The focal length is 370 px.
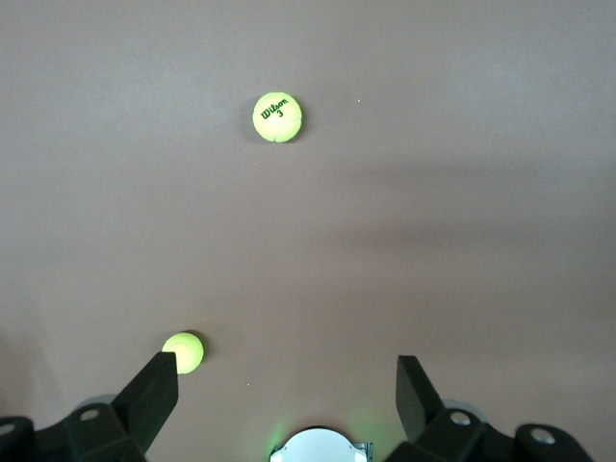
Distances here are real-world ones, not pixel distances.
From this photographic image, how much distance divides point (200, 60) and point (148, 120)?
0.120 meters

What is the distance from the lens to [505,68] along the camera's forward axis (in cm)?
54.6

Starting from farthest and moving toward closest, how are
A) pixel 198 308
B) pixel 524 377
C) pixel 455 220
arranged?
pixel 524 377
pixel 198 308
pixel 455 220

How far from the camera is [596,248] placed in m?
0.624

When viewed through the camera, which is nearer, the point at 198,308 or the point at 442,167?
the point at 442,167

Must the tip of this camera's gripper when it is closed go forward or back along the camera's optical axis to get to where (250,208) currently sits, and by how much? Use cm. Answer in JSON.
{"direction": "forward", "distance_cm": 43.6}

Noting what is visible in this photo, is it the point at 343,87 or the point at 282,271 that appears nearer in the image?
the point at 343,87

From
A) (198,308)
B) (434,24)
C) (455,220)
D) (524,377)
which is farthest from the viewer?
(524,377)

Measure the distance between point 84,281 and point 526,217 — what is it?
0.750 meters

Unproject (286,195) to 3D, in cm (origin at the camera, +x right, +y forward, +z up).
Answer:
(-3.9, 59.5, 6.3)

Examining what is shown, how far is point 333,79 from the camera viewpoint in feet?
1.799

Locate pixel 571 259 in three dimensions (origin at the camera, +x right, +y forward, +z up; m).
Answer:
(0.442, 0.628, -0.041)

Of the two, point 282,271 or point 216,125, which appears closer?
point 216,125

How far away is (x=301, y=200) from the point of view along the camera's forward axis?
59.8 centimetres

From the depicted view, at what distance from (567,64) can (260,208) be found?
507 mm

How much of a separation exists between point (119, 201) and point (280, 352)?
0.375 m

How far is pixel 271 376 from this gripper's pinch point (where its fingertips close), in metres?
0.562

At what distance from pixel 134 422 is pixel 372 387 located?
642 mm

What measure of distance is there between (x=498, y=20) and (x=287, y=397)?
0.709 m

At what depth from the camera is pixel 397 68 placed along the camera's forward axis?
545 millimetres

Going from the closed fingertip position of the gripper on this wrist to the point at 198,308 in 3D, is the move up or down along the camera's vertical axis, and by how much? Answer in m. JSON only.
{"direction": "down", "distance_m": 0.065}

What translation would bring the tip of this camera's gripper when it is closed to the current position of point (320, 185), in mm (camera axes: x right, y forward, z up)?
(25, 427, 141)

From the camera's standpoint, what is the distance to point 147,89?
55.0 cm

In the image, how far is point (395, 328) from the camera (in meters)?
0.661

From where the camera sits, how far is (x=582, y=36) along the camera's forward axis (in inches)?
21.06

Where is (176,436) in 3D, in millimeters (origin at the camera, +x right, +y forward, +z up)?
(-263, 723, -393)

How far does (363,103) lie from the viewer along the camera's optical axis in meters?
0.558
